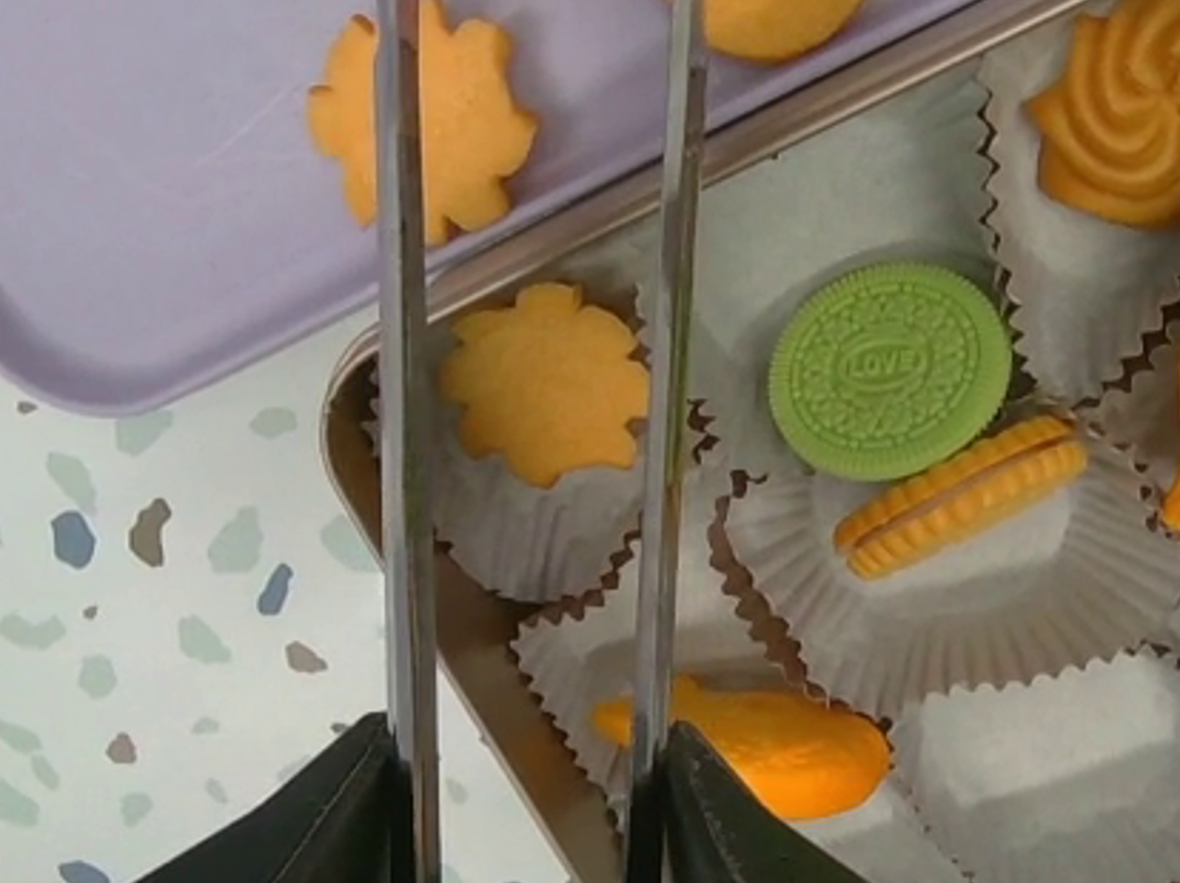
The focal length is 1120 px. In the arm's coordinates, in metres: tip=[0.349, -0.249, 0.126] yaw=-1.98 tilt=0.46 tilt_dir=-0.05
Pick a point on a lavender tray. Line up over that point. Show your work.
Lavender tray: at (92, 118)
Spot straight below the gripper: (624, 492)
Error right in the picture ≈ -0.114 m
Error up in the picture ≈ 0.073 m
Picture right, in the arm's axes = (cos(yaw), sin(yaw)) = (cos(-1.98), sin(-1.98)) = (-0.398, -0.917)
Picture up, in the arm's axes = (-sin(yaw), cos(yaw)) = (0.917, -0.398)
Move = error right * picture right + error up * picture up = -0.114 * (-0.398, -0.917) + 0.073 * (0.917, -0.398) = (0.112, 0.075) m
Target = tip + move = (0.349, -0.249) + (0.112, 0.075) = (0.461, -0.174) m
Length of the move = sqrt(0.112^2 + 0.075^2) = 0.135 m
Lined up already (within 0.02 m)? 0.135 >= 0.02, so no
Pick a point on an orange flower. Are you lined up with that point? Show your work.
Orange flower: at (548, 380)
Spot straight below the gripper: (624, 492)
Error right in the picture ≈ -0.016 m
Error up in the picture ≈ 0.024 m
Picture right, in the arm's axes = (cos(yaw), sin(yaw)) = (cos(-1.98), sin(-1.98)) = (-0.398, -0.917)
Picture up, in the arm's axes = (-sin(yaw), cos(yaw)) = (0.917, -0.398)
Move = error right * picture right + error up * picture up = -0.016 * (-0.398, -0.917) + 0.024 * (0.917, -0.398) = (0.028, 0.005) m
Target = tip + move = (0.349, -0.249) + (0.028, 0.005) = (0.377, -0.244) m
Length of the move = sqrt(0.028^2 + 0.005^2) = 0.028 m
Lined up (within 0.02 m)? 0.028 >= 0.02, so no
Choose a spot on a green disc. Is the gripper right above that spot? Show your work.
Green disc: at (887, 371)
Spot straight below the gripper: (624, 492)
Error right in the picture ≈ 0.050 m
Error up in the picture ≈ 0.031 m
Picture right, in the arm's axes = (cos(yaw), sin(yaw)) = (cos(-1.98), sin(-1.98)) = (-0.398, -0.917)
Picture up, in the arm's axes = (-sin(yaw), cos(yaw)) = (0.917, -0.398)
Move = error right * picture right + error up * picture up = 0.050 * (-0.398, -0.917) + 0.031 * (0.917, -0.398) = (0.009, -0.058) m
Target = tip + move = (0.349, -0.249) + (0.009, -0.058) = (0.358, -0.307) m
Length of the move = sqrt(0.009^2 + (-0.058)^2) = 0.059 m
Lined up (within 0.02 m)? 0.059 >= 0.02, so no
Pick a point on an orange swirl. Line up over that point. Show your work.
Orange swirl: at (1158, 101)
Spot straight below the gripper: (624, 492)
Error right in the picture ≈ 0.091 m
Error up in the picture ≈ 0.077 m
Picture right, in the arm's axes = (cos(yaw), sin(yaw)) = (cos(-1.98), sin(-1.98)) = (-0.398, -0.917)
Picture up, in the arm's axes = (-sin(yaw), cos(yaw)) = (0.917, -0.398)
Move = error right * picture right + error up * picture up = 0.091 * (-0.398, -0.917) + 0.077 * (0.917, -0.398) = (0.034, -0.114) m
Target = tip + move = (0.349, -0.249) + (0.034, -0.114) = (0.383, -0.363) m
Length of the move = sqrt(0.034^2 + (-0.114)^2) = 0.119 m
Lined up already (within 0.02 m)? 0.119 >= 0.02, so no
